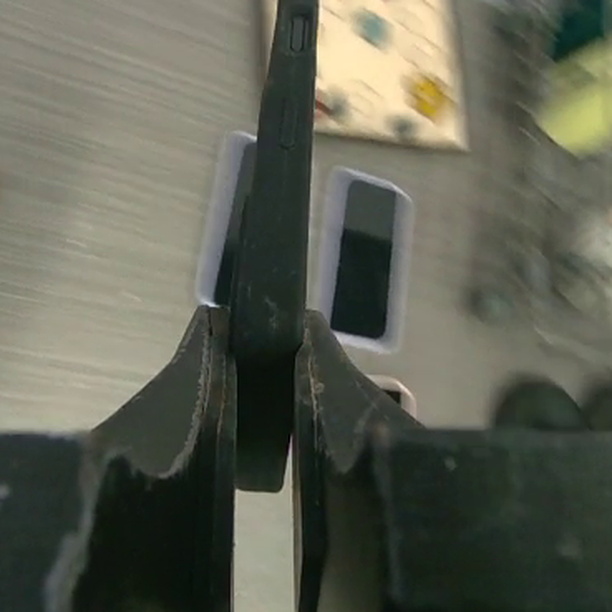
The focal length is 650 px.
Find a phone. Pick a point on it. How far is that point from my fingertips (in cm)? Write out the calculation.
Where the fingertips would meet: pixel (263, 312), depth ~ 14.9 cm
Phone: pixel (367, 236), depth ~ 57.8 cm
Forward = object depth - fingertip depth = 57.8 - 14.9 = 42.9 cm
Right of the fingertips ~ 8.2 cm
Down from the fingertips ~ -1.5 cm
Total distance = sqrt(forward**2 + right**2 + down**2) = sqrt(42.9**2 + 8.2**2 + (-1.5)**2) = 43.7 cm
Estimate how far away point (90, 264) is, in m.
0.478
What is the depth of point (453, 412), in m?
0.591
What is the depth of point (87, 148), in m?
0.495
